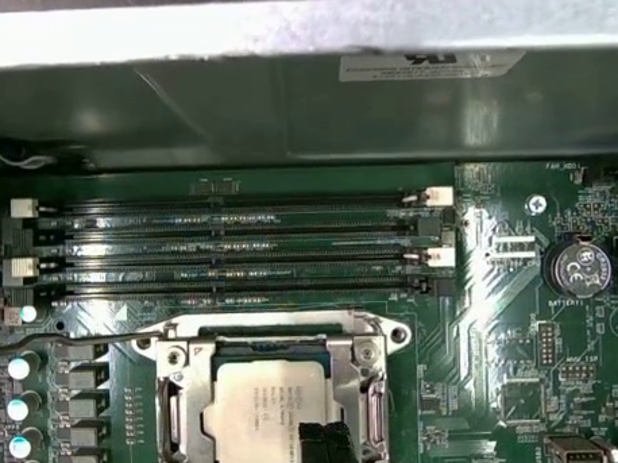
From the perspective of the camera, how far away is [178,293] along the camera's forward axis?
0.642ft

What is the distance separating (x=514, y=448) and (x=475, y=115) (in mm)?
132

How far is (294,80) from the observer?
0.102 m

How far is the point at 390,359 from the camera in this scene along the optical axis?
0.199m

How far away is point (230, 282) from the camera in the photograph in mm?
196

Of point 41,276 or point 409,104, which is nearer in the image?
point 409,104

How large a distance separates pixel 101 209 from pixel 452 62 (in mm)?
146

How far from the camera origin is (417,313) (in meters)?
0.199

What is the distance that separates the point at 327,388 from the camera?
0.626 feet

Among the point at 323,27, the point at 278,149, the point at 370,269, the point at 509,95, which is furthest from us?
the point at 370,269

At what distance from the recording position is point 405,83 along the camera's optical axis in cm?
10.5

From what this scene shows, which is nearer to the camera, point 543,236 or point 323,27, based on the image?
point 323,27

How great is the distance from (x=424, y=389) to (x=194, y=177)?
0.378ft

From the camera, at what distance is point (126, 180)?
19.6 cm

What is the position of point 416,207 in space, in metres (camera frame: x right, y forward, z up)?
(0.038, 0.191, 0.009)

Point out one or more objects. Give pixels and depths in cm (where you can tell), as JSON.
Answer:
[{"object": "wire lever", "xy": [57, 338]}, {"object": "cpu cover", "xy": [176, 374], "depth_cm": 19.1}]

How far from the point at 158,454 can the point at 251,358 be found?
0.160 ft

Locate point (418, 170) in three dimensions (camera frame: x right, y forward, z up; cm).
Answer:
(4.0, 19.8, 2.2)
